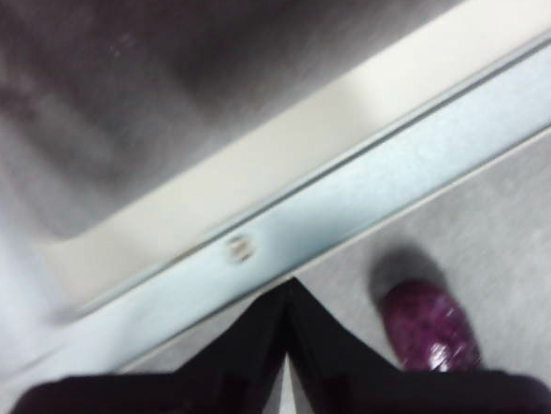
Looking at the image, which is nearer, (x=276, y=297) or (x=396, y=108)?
(x=276, y=297)

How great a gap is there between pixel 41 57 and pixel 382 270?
19.9 centimetres

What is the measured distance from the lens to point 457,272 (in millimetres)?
238

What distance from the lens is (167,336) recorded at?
18.9cm

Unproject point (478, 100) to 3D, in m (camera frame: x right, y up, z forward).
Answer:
(0.082, 0.043, 0.170)

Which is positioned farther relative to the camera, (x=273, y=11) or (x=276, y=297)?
(x=273, y=11)

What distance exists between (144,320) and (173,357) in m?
0.066

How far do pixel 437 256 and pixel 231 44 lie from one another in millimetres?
155

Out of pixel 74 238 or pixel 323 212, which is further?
pixel 74 238

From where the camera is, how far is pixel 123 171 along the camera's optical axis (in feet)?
0.687

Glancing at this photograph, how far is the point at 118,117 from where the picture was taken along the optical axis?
0.204 metres

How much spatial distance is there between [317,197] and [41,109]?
0.136 m

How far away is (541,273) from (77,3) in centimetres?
27.7

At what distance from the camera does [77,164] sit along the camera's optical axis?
20.9 cm

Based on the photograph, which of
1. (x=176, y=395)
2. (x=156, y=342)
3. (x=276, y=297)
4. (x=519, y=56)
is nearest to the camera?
(x=176, y=395)

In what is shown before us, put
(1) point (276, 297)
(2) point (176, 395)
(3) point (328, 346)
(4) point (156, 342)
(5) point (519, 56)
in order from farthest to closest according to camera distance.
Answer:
(4) point (156, 342)
(5) point (519, 56)
(1) point (276, 297)
(3) point (328, 346)
(2) point (176, 395)

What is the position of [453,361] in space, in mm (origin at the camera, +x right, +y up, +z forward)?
(88, -76, 209)

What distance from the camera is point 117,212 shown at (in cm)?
19.8

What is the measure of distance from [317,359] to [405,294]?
0.143 m

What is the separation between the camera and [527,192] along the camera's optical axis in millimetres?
227

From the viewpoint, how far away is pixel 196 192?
0.623ft

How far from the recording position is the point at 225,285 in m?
0.183

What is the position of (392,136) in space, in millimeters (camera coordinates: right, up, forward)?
(48, 29, 173)
